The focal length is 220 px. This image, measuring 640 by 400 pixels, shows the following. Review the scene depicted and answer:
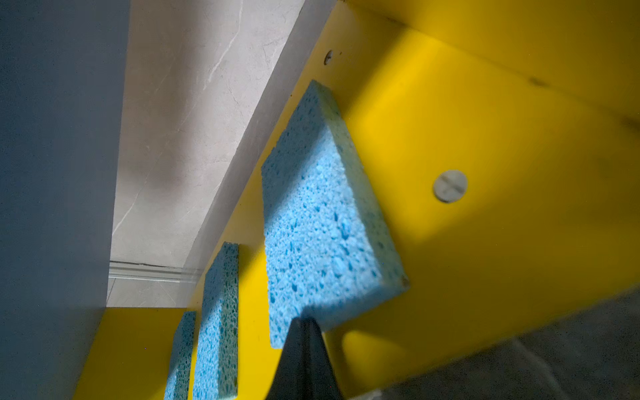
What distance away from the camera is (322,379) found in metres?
0.062

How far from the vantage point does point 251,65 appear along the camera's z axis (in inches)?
13.25

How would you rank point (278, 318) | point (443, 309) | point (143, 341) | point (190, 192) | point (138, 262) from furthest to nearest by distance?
point (138, 262)
point (190, 192)
point (143, 341)
point (278, 318)
point (443, 309)

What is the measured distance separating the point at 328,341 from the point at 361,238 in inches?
1.89

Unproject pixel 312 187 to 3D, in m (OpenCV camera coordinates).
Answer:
(0.002, -0.006, 0.109)

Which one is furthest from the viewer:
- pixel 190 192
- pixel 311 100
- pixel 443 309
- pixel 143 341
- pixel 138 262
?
pixel 138 262

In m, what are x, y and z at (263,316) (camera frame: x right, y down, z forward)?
(-0.030, 0.073, 0.152)

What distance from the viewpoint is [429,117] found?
0.252 feet

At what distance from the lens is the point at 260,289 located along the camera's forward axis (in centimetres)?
16.4

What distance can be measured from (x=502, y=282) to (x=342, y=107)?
100 millimetres

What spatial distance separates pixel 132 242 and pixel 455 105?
0.792 meters

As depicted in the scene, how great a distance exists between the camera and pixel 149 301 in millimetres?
715

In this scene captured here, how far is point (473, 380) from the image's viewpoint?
0.061 metres

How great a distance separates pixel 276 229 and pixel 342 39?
11.7 centimetres

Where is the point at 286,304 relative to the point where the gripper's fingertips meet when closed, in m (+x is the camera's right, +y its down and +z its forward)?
(-0.011, -0.006, 0.009)

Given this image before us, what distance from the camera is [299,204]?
115 mm

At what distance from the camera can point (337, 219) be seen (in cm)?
9.0

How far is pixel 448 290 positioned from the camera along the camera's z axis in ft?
0.204

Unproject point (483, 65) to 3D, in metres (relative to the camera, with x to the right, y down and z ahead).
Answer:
(0.051, -0.037, 0.065)

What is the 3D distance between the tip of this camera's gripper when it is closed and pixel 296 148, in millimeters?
87

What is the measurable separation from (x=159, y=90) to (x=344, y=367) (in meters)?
0.418

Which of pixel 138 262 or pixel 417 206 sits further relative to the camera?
pixel 138 262

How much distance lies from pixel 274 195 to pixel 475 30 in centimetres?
11.1

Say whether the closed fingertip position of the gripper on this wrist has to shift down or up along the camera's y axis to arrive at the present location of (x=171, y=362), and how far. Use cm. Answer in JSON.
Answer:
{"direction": "down", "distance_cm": 16.9}

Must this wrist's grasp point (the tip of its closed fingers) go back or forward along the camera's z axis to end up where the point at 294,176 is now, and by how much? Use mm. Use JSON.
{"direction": "forward", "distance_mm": 30}

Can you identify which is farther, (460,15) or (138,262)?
(138,262)

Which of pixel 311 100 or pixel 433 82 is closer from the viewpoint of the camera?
pixel 433 82
